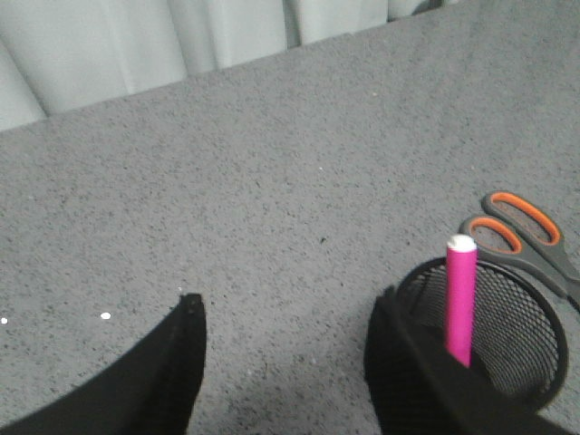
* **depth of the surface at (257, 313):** 34.3 cm
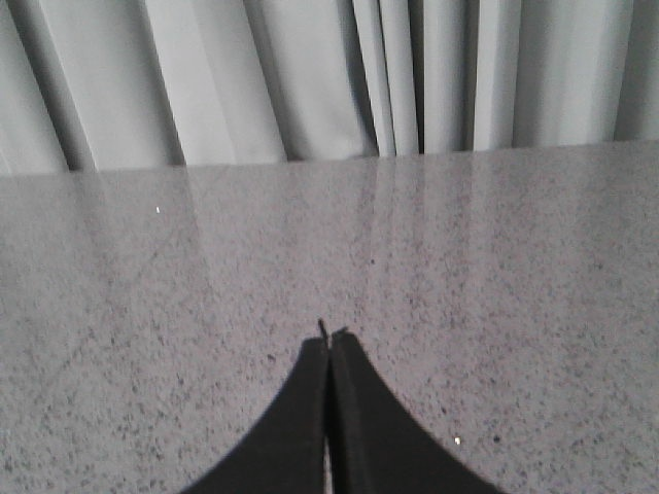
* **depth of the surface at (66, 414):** 26.8 cm
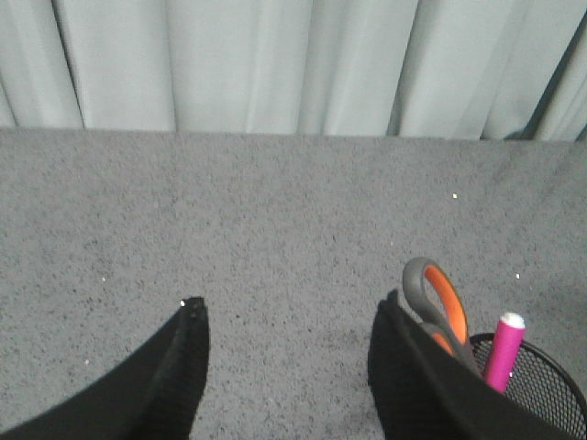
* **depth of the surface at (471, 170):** 62.5 cm
